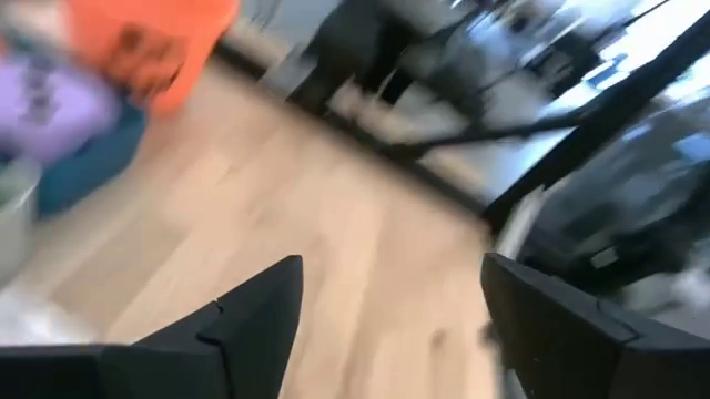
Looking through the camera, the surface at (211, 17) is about 398 mm away.
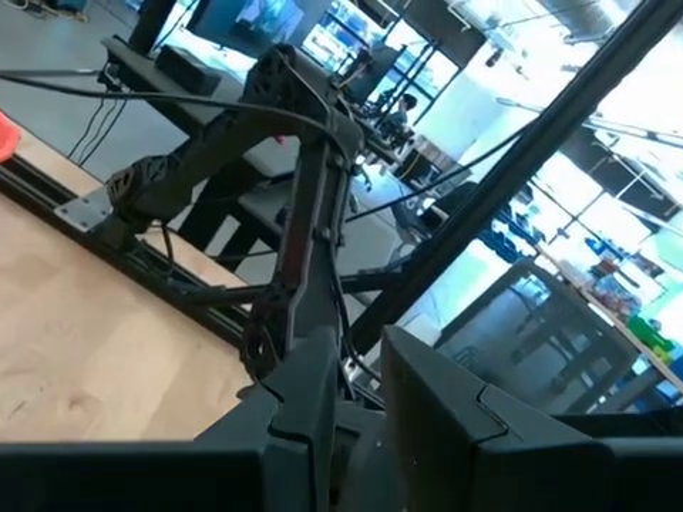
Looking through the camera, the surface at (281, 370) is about 80 mm away.
